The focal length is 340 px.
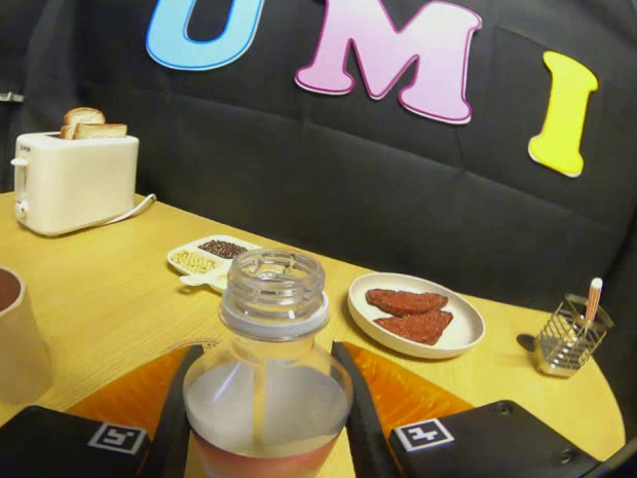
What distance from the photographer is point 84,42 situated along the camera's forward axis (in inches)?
24.18

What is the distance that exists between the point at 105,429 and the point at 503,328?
564 millimetres

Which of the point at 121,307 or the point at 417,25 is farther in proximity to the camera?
the point at 417,25

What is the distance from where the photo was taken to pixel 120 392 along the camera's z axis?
0.298 feet

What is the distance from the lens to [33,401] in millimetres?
153

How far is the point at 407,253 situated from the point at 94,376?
56.7 centimetres

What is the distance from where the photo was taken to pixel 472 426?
73mm

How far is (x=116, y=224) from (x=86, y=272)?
0.639ft

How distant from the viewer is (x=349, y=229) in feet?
2.122

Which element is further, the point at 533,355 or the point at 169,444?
the point at 533,355

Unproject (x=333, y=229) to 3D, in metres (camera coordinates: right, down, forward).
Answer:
(0.029, -0.020, 0.652)

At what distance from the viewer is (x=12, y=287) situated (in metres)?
0.160

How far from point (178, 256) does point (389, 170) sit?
1.324 feet

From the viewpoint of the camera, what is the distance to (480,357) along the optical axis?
0.394m

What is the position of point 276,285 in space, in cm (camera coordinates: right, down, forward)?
(-1.1, 1.5, 9.2)

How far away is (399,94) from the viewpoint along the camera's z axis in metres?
0.553

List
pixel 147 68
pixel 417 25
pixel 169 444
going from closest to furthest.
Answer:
pixel 169 444 → pixel 417 25 → pixel 147 68

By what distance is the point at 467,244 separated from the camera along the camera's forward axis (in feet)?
2.040

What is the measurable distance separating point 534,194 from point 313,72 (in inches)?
20.36

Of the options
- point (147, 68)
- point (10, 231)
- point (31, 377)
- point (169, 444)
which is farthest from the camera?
point (147, 68)

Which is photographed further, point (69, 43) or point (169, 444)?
point (69, 43)

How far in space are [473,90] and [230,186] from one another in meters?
0.534

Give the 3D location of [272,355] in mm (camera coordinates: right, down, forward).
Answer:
(-13, 40, 95)
